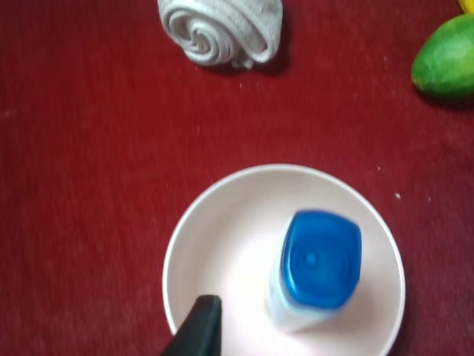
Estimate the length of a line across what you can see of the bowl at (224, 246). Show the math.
True size: about 14.0 cm
Edge pixels: (164, 260), (401, 260)
Size in pixels = 401 - 164 = 237 px
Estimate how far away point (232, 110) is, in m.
0.371
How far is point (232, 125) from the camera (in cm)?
36.7
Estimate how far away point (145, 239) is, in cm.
33.8
